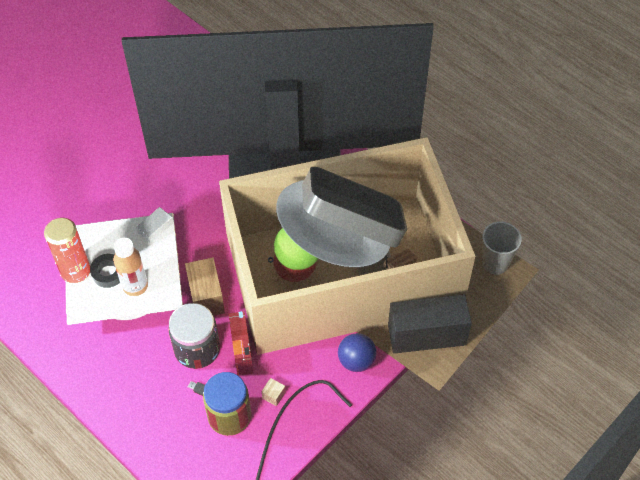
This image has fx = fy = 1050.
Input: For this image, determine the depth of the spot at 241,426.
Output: Estimated at 1.73 m.
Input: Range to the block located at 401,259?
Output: I'd estimate 1.86 m.
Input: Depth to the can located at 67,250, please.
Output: The camera is 1.73 m from the can located at 67,250.
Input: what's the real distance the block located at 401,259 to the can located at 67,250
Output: Roughly 0.58 m in a straight line.
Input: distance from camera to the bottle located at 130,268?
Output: Close to 1.73 m.
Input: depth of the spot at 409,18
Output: About 3.11 m.
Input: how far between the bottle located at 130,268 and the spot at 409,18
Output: Around 1.65 m, point to point.
